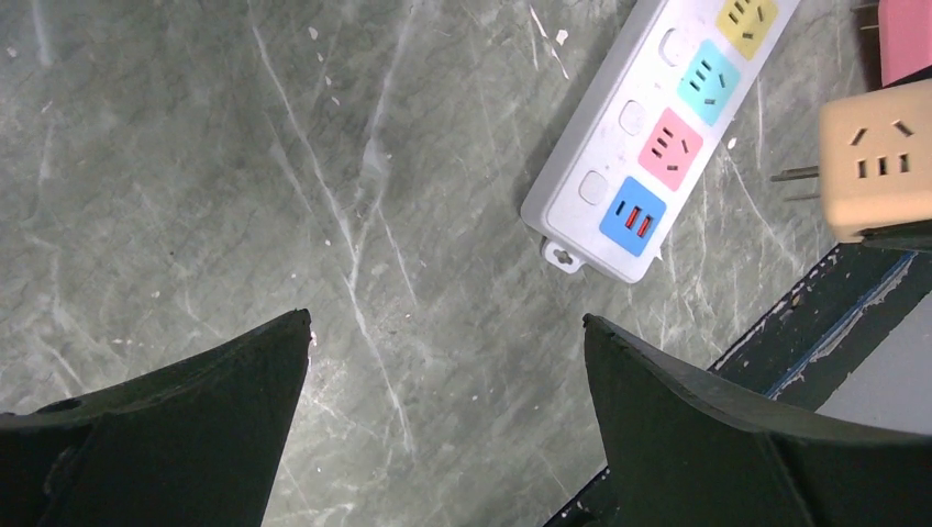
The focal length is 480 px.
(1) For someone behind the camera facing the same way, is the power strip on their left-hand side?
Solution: no
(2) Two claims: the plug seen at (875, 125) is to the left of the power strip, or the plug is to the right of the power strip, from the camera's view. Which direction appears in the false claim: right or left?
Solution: left
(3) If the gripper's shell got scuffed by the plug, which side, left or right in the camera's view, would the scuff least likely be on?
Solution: left
